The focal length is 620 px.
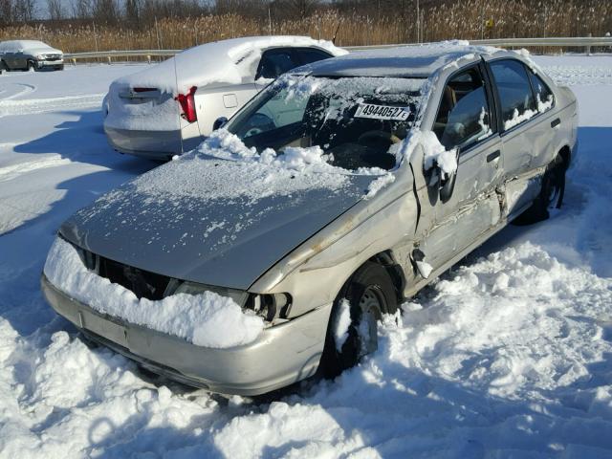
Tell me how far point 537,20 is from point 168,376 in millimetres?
21488

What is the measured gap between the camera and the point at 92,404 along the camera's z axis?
3.05m

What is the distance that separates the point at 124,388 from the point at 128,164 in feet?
17.3

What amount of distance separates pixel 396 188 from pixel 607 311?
5.41 feet

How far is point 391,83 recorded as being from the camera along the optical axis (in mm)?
4176

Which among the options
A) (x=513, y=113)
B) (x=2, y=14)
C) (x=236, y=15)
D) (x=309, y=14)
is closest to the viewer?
(x=513, y=113)

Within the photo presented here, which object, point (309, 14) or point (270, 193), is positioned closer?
point (270, 193)

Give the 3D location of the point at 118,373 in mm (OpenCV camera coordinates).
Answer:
(-989, 758, 3254)

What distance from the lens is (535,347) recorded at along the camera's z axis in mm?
3496

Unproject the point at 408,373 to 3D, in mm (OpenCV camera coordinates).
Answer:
(542, 759, 3262)

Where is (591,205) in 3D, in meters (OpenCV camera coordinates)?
(2.61, -0.22, 5.66)

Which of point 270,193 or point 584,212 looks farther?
point 584,212

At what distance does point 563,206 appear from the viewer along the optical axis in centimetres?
582

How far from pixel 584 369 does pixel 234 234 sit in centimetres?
198

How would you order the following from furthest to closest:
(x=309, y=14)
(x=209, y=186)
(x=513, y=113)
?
(x=309, y=14), (x=513, y=113), (x=209, y=186)

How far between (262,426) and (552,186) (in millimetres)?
3846

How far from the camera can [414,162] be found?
3658mm

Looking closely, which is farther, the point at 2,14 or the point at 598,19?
the point at 2,14

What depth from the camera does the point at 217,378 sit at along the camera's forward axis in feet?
9.29

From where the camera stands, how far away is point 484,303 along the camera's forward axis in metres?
4.00

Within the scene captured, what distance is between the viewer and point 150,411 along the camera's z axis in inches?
119

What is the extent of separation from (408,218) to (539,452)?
141 centimetres

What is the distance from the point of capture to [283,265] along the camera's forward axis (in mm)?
2854
